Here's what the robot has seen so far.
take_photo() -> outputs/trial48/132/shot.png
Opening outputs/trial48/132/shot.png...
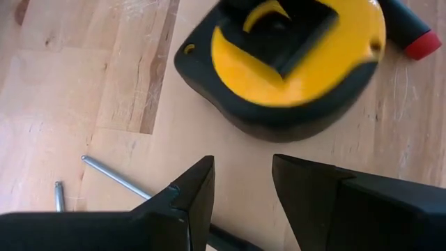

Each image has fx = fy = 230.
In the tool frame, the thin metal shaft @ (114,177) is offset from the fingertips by 82mm left, 25mm down and 30mm forward.
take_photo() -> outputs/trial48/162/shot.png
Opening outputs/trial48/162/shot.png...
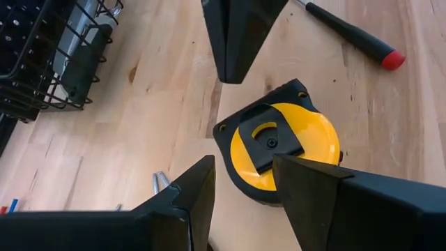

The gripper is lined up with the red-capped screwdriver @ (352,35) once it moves 105mm right and 65mm up.
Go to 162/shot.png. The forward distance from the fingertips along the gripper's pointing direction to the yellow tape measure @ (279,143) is 34mm.
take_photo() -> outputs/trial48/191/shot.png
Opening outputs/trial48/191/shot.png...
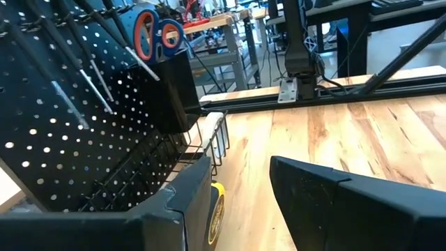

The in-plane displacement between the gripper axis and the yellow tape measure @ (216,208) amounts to 20mm left and 127mm down.
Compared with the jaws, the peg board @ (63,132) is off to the left.
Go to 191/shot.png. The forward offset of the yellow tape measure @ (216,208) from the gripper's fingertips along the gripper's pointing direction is 123mm.
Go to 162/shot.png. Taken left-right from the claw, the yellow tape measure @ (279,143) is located 24mm right.
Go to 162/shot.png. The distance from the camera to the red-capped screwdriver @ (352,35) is 203mm.
